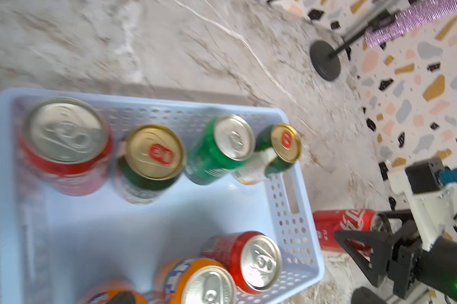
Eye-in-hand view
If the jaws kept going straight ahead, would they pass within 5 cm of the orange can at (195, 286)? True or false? false
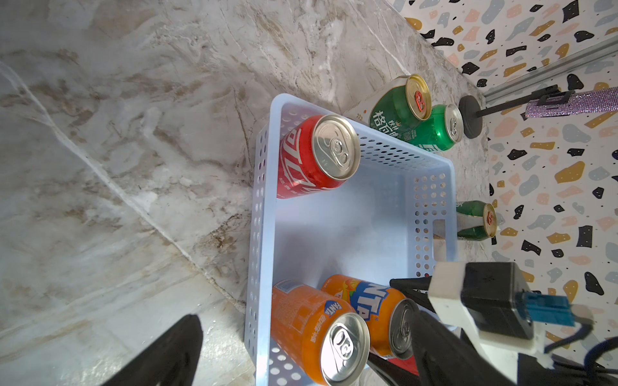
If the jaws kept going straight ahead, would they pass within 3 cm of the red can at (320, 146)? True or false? false
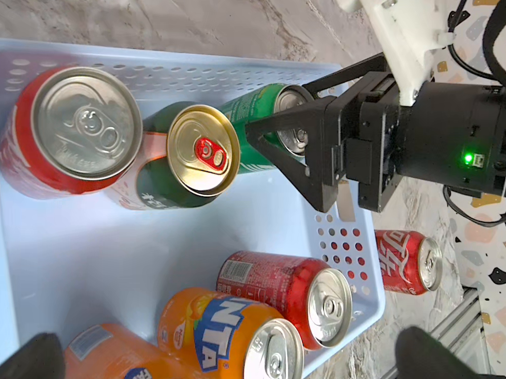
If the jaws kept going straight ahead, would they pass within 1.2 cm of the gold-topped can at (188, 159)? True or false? false
